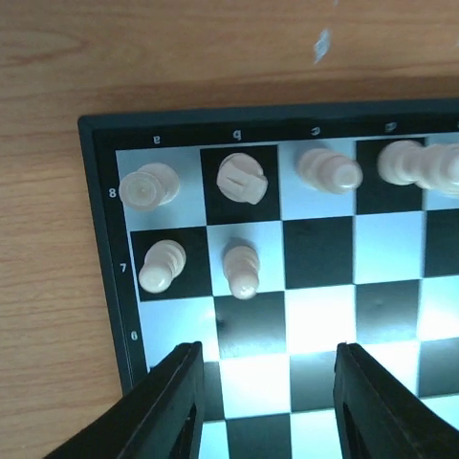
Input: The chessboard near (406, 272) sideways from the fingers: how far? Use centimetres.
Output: right by 6.2
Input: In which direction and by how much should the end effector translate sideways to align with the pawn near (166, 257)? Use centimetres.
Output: left by 4.0
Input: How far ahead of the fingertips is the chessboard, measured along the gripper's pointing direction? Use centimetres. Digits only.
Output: 7.4
